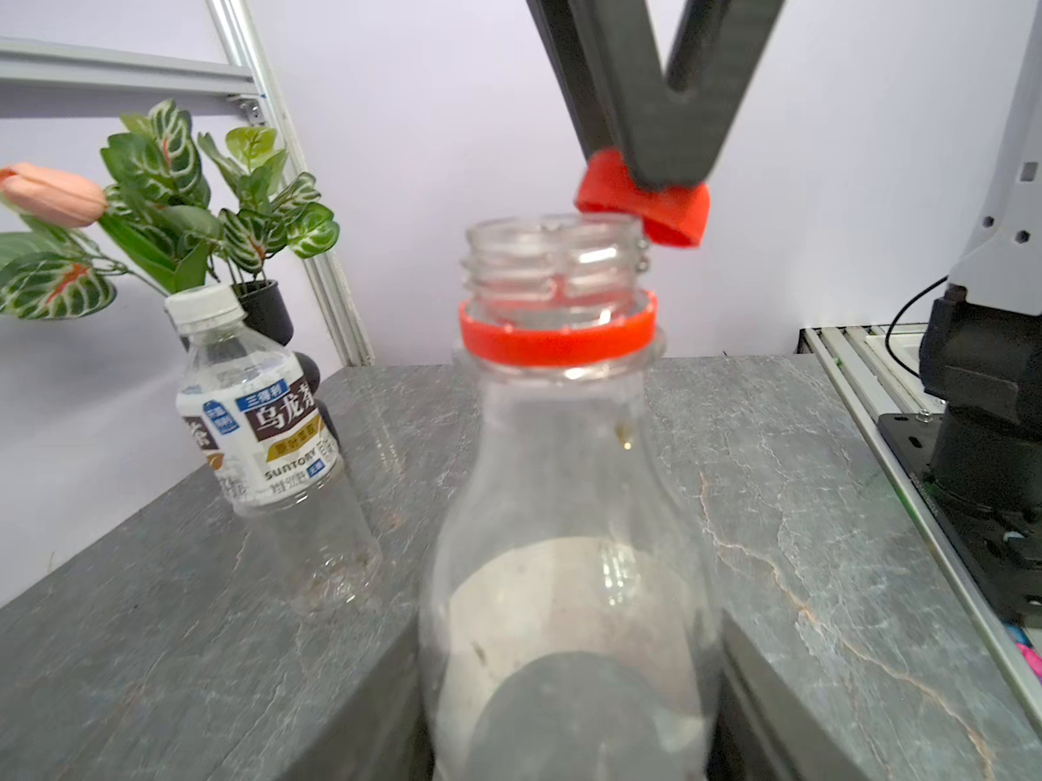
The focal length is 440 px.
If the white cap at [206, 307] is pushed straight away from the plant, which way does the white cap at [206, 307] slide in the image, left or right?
right
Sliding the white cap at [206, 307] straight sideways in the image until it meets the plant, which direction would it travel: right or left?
left
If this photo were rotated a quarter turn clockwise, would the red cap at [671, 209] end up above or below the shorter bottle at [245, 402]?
below
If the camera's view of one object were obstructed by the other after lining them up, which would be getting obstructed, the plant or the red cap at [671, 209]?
the plant
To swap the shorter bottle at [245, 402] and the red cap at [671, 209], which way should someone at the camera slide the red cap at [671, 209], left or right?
left
